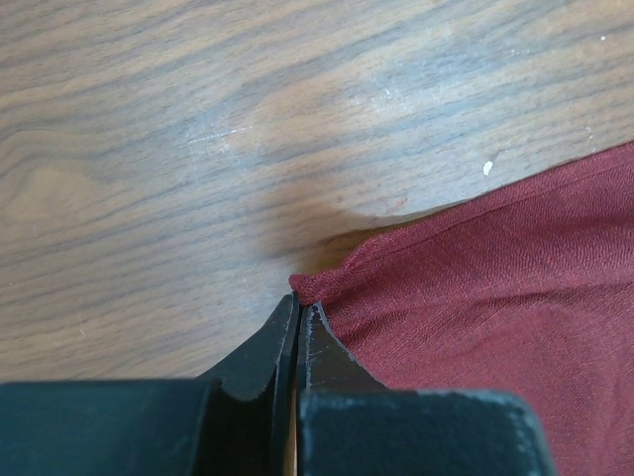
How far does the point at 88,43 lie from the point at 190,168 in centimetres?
6.3

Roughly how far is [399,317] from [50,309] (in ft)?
0.567

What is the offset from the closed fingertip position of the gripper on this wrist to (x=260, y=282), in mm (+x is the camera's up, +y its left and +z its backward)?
(4, 23, -41)

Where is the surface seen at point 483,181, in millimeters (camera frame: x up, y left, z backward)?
(27, -74, -178)

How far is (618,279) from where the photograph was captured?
0.181 metres

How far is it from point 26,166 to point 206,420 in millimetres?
187

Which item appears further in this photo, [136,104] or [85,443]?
[136,104]

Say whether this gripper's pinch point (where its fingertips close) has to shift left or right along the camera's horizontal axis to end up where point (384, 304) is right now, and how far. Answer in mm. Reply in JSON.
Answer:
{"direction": "right", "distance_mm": 37}

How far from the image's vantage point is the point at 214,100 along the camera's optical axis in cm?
16.4

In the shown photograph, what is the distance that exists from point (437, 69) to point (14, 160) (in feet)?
0.619

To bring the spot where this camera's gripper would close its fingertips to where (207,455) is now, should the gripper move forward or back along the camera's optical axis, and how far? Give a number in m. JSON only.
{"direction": "back", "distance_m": 0.112}

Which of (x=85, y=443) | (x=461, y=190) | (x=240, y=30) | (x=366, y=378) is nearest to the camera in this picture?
(x=85, y=443)

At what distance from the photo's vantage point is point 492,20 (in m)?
0.158

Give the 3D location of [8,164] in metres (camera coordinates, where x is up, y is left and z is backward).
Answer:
(0.034, 0.139, -0.169)

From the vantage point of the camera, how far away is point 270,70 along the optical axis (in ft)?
0.530

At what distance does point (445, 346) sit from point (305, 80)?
5.57 inches

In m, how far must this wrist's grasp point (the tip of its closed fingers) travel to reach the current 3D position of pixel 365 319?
0.048

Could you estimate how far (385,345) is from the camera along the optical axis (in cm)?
18.9

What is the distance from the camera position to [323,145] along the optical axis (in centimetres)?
17.1

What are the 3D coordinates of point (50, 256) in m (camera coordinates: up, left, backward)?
(-0.007, 0.130, -0.182)

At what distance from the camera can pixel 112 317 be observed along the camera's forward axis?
192 millimetres

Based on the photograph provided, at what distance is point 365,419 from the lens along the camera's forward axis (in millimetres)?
31

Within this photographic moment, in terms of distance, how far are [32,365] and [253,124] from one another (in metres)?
0.170

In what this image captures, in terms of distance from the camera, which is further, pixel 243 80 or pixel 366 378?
pixel 243 80

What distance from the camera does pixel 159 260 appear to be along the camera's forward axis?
0.184m

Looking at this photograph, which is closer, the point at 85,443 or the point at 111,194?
the point at 85,443

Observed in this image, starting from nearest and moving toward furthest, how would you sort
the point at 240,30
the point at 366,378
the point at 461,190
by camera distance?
1. the point at 366,378
2. the point at 240,30
3. the point at 461,190
